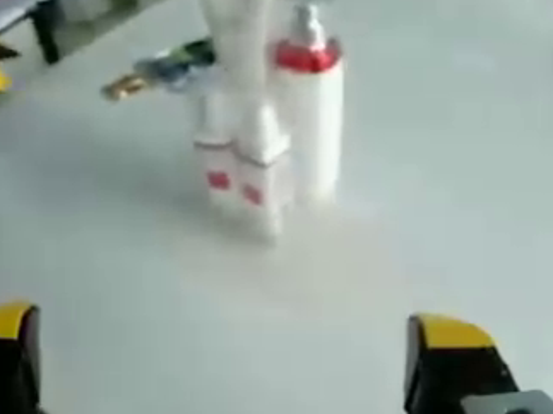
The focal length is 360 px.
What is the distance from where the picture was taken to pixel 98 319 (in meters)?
0.229

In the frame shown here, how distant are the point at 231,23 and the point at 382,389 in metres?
0.252

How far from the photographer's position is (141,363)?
20.9 centimetres

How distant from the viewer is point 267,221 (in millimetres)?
250

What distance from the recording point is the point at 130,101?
1.419ft

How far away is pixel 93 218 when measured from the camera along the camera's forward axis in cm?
29.6

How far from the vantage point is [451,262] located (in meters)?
0.249

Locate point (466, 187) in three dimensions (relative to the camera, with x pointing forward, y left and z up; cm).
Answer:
(29.7, -17.3, 1.1)

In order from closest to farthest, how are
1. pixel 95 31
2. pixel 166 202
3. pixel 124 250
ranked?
pixel 124 250
pixel 166 202
pixel 95 31

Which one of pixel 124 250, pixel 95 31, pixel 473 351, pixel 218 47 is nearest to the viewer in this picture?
pixel 473 351

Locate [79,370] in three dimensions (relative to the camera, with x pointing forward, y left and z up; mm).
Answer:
(201, 124, -116)

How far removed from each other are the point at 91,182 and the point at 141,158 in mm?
58

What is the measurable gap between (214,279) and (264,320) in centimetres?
4.8

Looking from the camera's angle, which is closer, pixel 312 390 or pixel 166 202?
pixel 312 390

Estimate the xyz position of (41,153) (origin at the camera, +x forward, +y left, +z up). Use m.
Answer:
(0.369, 0.281, 0.058)

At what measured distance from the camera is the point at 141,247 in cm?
27.4

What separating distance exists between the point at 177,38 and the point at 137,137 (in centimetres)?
30.4

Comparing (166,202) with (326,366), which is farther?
(166,202)

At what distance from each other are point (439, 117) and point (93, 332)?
1.269 feet

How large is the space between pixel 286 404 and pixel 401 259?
129mm

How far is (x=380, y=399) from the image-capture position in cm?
18.9

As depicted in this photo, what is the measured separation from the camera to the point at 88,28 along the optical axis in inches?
113.88
